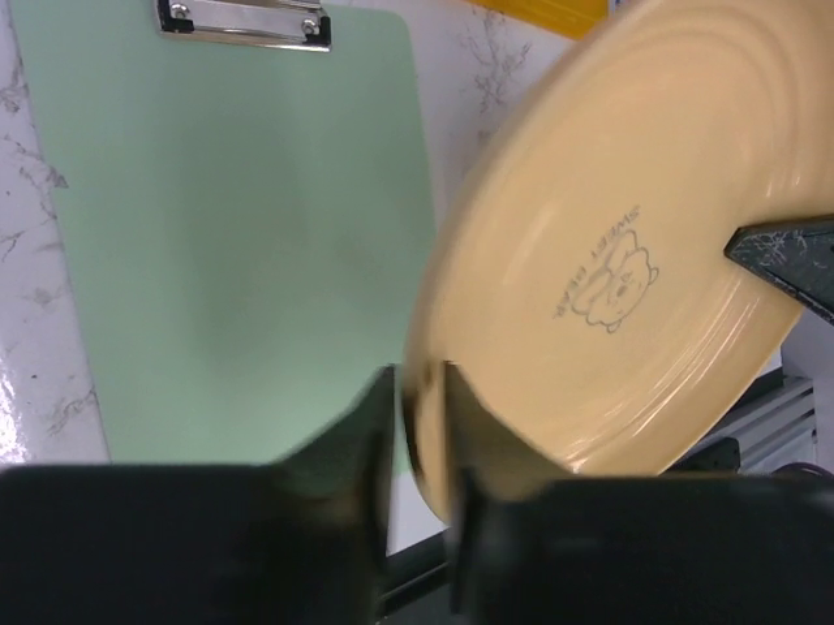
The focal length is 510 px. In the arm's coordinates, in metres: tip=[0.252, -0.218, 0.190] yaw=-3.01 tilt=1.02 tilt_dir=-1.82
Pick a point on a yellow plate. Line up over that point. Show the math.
Yellow plate: at (583, 296)
Going straight down, the gripper lands at: (264, 353)
Error right in the picture ≈ 0.058 m
Error up in the picture ≈ 0.025 m
Picture right, in the arm's axes = (cos(yaw), sin(yaw)) = (cos(-3.01), sin(-3.01)) = (-0.991, -0.131)
Picture up, in the arm's axes = (-sin(yaw), cos(yaw)) = (0.131, -0.991)
Move = error right × picture right + error up × picture up = 0.058 × (-0.991, -0.131) + 0.025 × (0.131, -0.991) = (-0.054, -0.032) m
Target = tip + move = (0.252, -0.218) + (-0.054, -0.032) = (0.198, -0.250) m
Distance to move = √((-0.054)² + (-0.032)²) = 0.063 m
Lined up before the move (within 0.02 m)? 0.063 ≥ 0.02, so no
